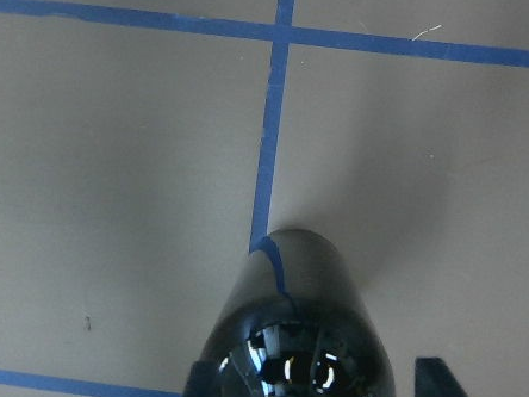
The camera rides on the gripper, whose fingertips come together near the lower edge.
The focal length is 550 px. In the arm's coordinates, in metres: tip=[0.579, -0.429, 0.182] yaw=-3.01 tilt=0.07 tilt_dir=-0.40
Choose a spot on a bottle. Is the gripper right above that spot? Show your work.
Bottle: pixel (292, 339)
Going straight down, the gripper lands at: (316, 355)
Gap right in the picture ≈ -0.009 m
Gap up in the picture ≈ 0.004 m
Picture right, in the arm's axes = (cos(yaw), sin(yaw)) = (cos(-3.01), sin(-3.01)) = (-0.991, -0.131)
Picture up, in the arm's axes = (-sin(yaw), cos(yaw)) = (0.131, -0.991)
Move = gap right × picture right + gap up × picture up = -0.009 × (-0.991, -0.131) + 0.004 × (0.131, -0.991) = (0.009, -0.003) m
New position = tip + move = (0.579, -0.429) + (0.009, -0.003) = (0.588, -0.432) m
Length of the move = √(0.009² + (-0.003)²) = 0.009 m
Lined up (within 0.02 m)? 0.009 < 0.02, so yes
